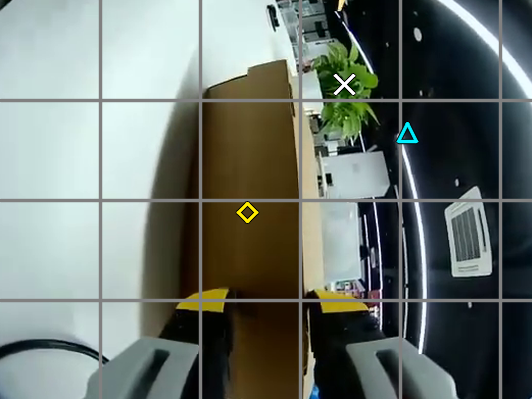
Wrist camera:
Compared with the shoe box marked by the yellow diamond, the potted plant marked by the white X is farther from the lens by 459 mm.
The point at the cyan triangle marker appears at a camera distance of 3452 mm.
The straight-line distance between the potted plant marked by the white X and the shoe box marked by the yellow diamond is 650 mm.
